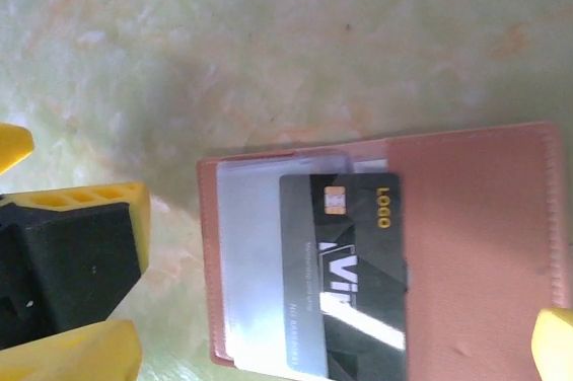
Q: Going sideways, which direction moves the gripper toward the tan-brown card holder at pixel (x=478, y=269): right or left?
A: right
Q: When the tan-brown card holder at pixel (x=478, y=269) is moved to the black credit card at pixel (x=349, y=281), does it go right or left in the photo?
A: left
